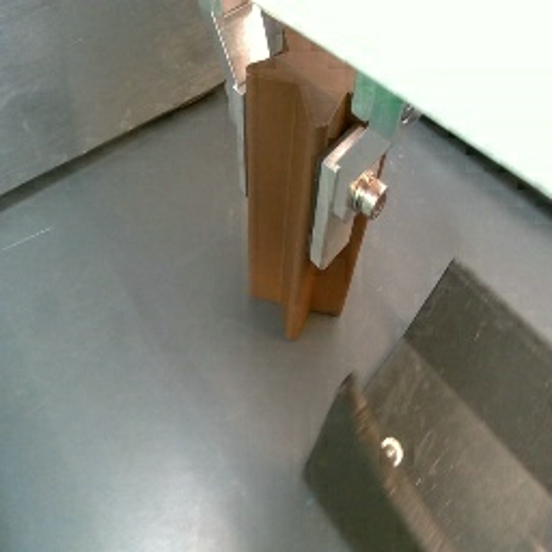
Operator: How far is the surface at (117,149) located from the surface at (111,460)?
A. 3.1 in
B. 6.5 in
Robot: B. 6.5 in
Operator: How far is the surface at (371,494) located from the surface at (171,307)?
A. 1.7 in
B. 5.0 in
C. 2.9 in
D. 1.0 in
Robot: B. 5.0 in
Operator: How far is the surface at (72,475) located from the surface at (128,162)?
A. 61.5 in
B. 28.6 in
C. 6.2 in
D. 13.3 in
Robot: C. 6.2 in
